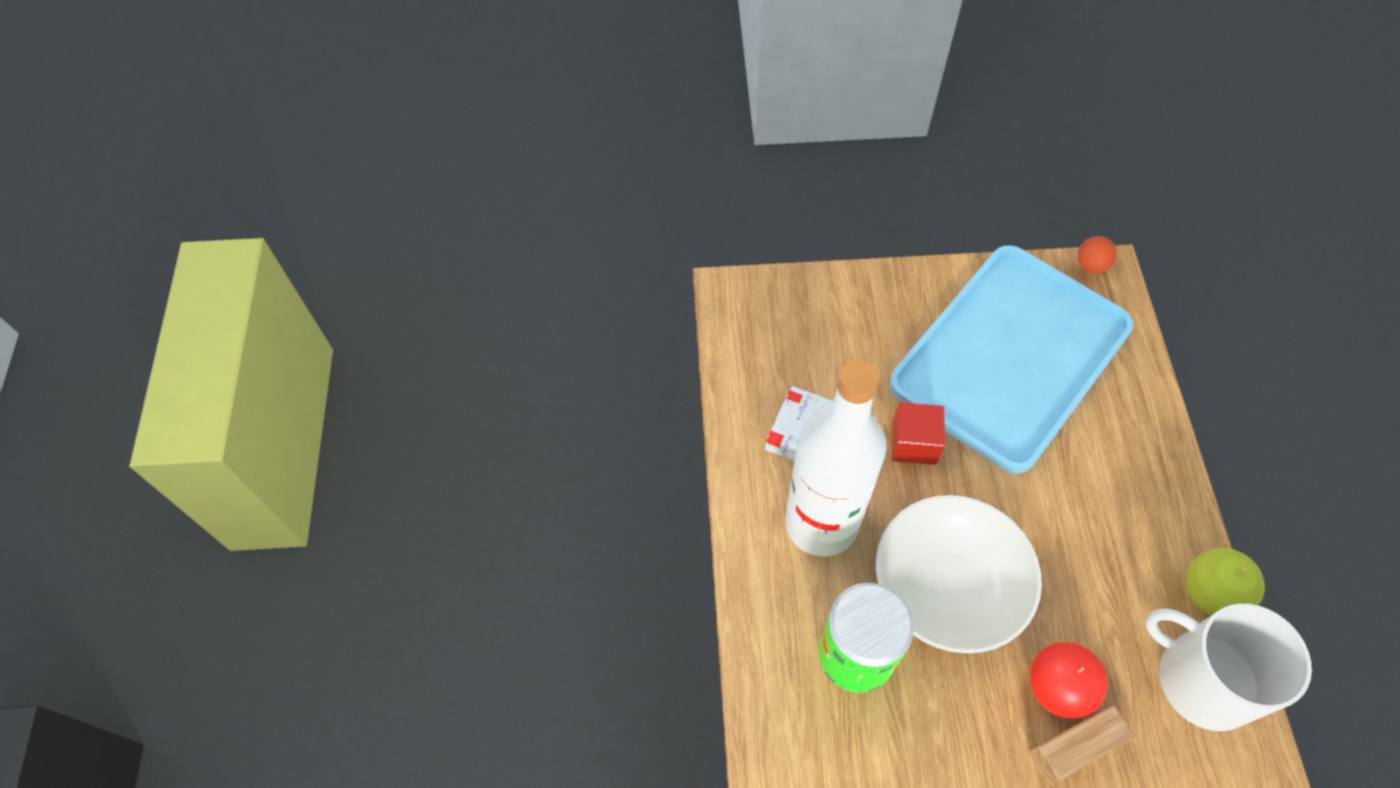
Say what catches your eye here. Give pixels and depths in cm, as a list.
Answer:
- block [918, 433]: 104.7 cm

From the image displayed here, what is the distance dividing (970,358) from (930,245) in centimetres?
129.6

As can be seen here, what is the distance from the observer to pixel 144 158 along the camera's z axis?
2529 millimetres

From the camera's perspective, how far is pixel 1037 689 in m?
0.931

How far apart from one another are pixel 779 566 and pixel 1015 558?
233 mm

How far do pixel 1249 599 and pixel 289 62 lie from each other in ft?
8.481

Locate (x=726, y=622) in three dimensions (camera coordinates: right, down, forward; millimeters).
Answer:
(26, 225, 1002)

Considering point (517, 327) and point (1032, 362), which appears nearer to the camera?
point (1032, 362)

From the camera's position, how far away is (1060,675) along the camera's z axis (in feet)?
3.004

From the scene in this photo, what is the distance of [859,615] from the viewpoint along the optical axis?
0.892 metres

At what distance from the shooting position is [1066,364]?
3.728 ft

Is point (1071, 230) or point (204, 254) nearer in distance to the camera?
point (204, 254)

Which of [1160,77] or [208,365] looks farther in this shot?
[1160,77]

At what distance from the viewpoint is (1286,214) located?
241.2 cm

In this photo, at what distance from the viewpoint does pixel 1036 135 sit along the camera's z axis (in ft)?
8.327

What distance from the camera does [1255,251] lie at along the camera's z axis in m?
2.361

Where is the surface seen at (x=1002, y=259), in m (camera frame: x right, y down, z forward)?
(0.358, -0.159, 1.206)

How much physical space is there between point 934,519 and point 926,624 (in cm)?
10.7
